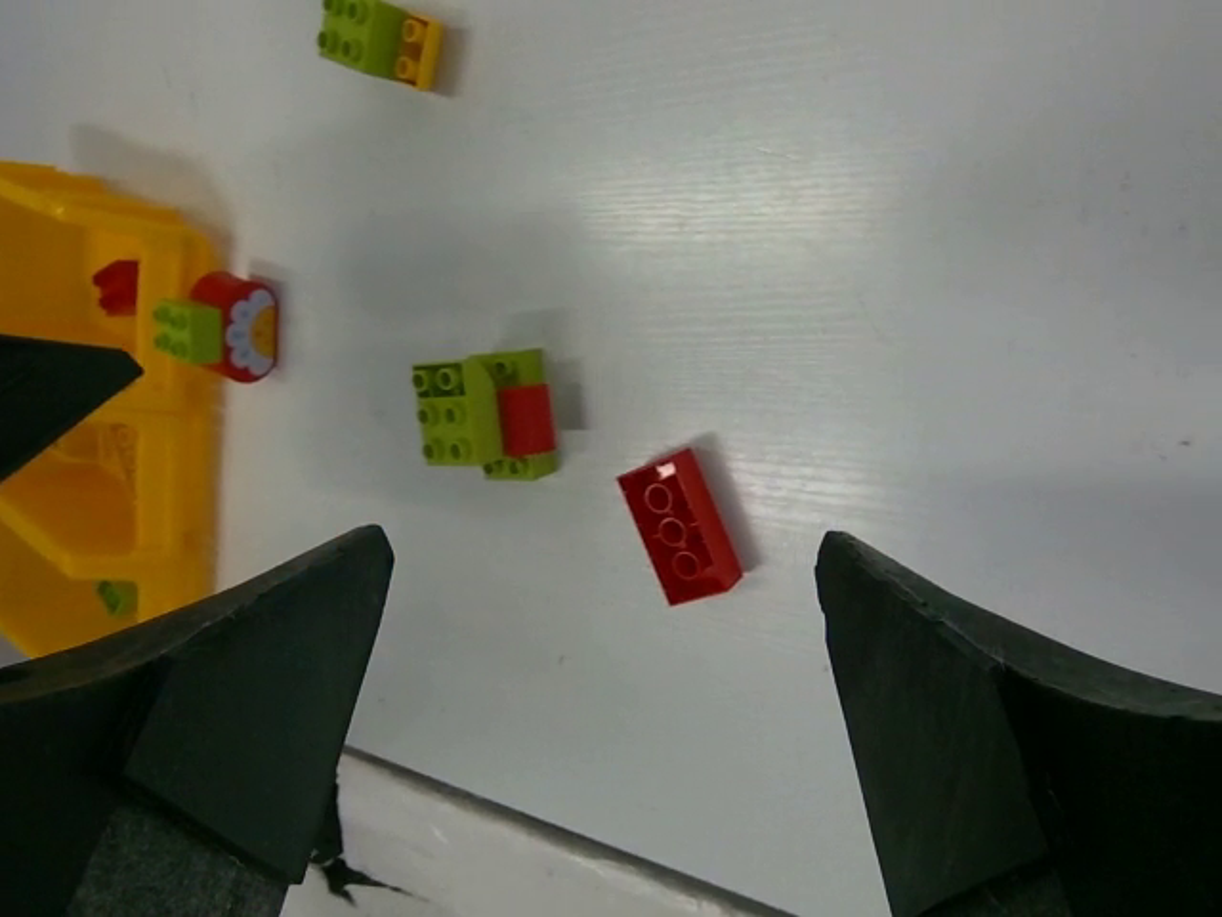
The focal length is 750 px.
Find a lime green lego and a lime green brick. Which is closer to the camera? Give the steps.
Lime green lego: at (188, 325), depth: about 41.9 cm
Lime green brick: at (455, 396), depth: about 32.9 cm
Compare the depths: 32.9 < 41.9
Closer: lime green brick
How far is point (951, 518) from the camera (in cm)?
29.2
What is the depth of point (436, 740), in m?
0.476
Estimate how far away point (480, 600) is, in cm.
42.9
